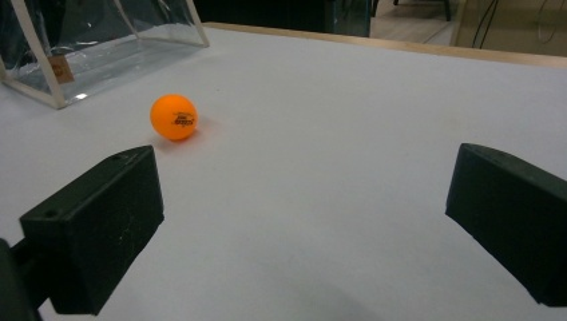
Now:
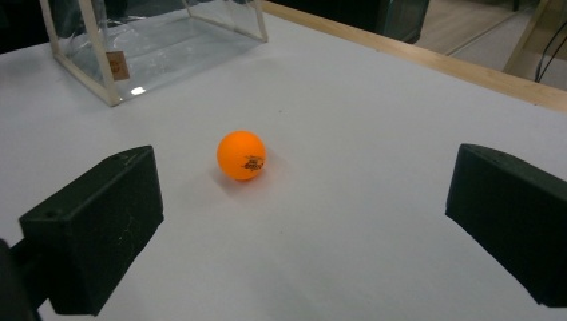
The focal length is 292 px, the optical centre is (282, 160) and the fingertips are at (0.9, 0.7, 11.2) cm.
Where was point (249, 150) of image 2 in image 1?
[177, 108]
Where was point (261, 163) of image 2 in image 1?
[191, 119]
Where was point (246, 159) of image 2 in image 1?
[175, 115]
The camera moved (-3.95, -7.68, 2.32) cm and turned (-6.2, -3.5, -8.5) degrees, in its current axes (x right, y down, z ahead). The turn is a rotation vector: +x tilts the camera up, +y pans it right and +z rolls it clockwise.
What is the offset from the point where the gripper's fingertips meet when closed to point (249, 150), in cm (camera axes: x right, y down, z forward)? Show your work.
In image 1: (177, 108)
Lens distortion: small
With the camera's turn undone = (177, 108) rotated by (6.2, 3.5, 8.5) degrees = (205, 62)
Shift in y = 62 - 150 = -88 px
Pixels from centre = 62 - 160 = -98 px
Depth = (focal length * move down - pixels from centre * move ahead) / shift = (292 * (-7.68) - (-98) * 2.32) / (-88) = (-2242.56 - (-227.36)) / (-88) = -2015.2 / (-88) = 22.9 cm
Right of the camera = (x - centre x) * depth / focal length = (249 - 282) * 22.9 / 292 = -2.6 cm
Down from the camera = (y - centre y) * depth / focal length = (150 - 160) * 22.9 / 292 = -0.8 cm
From the fingertips = (right, down, depth) - fingertips = (-2.6, -0.8, 22.9) - (0.9, 0.7, 11.2) = (-3.5, -1.5, 11.7) cm
Would the fingertips close on that exact spot? no
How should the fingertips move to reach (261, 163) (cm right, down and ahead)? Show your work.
In image 1: (191, 119)
Lens distortion: small
With the camera's turn undone = (191, 119) rotated by (6.2, 3.5, 8.5) degrees = (218, 75)
Shift in y = 75 - 163 = -88 px
Pixels from centre = 75 - 160 = -85 px
Depth = (focal length * move down - pixels from centre * move ahead) / shift = (292 * (-7.68) - (-85) * 2.32) / (-88) = (-2242.56 - (-197.2)) / (-88) = -2045.36 / (-88) = 23.2 cm
Right of the camera = (x - centre x) * depth / focal length = (261 - 282) * 23.2 / 292 = -1.7 cm
Down from the camera = (y - centre y) * depth / focal length = (163 - 160) * 23.2 / 292 = 0.2 cm
From the fingertips = (right, down, depth) - fingertips = (-1.7, 0.2, 23.2) - (0.9, 0.7, 11.2) = (-2.6, -0.5, 12.0) cm
Would the fingertips close on that exact spot? no
